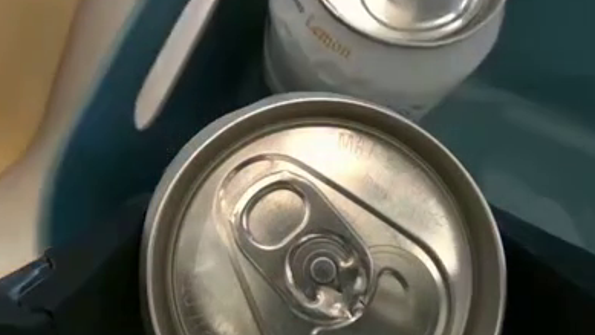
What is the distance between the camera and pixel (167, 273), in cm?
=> 7.4
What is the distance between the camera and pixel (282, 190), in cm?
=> 7.8
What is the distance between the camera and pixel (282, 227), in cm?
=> 7.6
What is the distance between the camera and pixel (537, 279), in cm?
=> 7.7
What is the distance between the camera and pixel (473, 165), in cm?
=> 24.6
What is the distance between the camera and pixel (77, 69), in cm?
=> 23.7
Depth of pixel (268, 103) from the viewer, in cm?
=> 8.0
